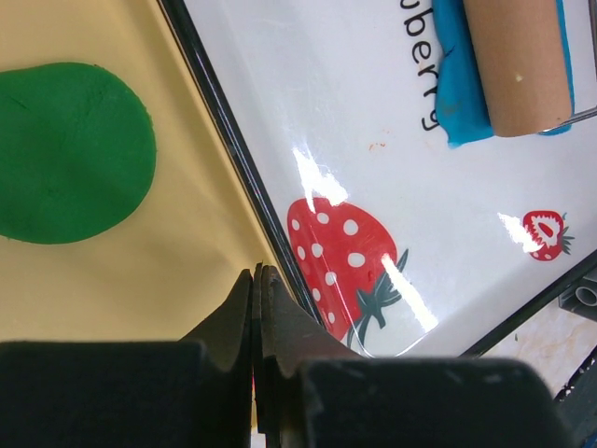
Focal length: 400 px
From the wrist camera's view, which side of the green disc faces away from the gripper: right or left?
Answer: left
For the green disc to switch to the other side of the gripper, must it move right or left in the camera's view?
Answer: right
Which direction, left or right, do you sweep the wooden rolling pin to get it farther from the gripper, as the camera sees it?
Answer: right
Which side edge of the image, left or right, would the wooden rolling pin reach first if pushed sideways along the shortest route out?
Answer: right
